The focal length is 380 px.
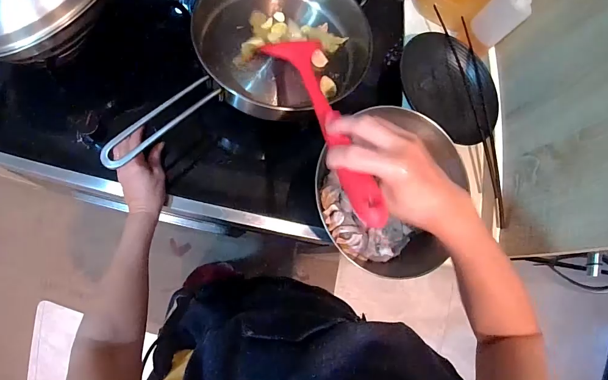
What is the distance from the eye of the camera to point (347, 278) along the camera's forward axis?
4.490 feet

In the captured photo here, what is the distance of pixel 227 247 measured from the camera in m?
1.282

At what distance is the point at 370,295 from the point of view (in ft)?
4.554

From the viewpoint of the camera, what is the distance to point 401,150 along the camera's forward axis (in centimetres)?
29.7

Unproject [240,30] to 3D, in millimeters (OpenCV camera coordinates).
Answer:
(-92, -246, 533)

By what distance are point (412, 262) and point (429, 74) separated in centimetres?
38.0

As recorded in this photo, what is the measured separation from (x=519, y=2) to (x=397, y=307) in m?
1.202

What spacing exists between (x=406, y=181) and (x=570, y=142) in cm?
36.7

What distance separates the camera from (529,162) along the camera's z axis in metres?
0.547

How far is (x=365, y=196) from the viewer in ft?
0.985

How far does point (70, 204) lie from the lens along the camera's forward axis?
1252mm

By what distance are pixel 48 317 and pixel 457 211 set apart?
142.3cm

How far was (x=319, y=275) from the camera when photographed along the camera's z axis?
53.20 inches

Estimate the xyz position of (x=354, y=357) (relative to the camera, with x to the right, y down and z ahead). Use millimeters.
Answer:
(44, 134, 279)

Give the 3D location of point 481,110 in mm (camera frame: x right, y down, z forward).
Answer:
(329, -140, 622)

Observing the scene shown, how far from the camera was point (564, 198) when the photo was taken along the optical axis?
45.9 cm
